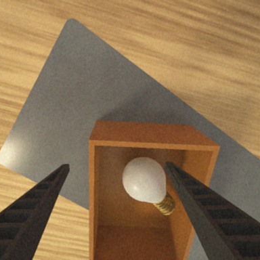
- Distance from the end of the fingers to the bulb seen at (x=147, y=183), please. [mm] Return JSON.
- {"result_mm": 73}
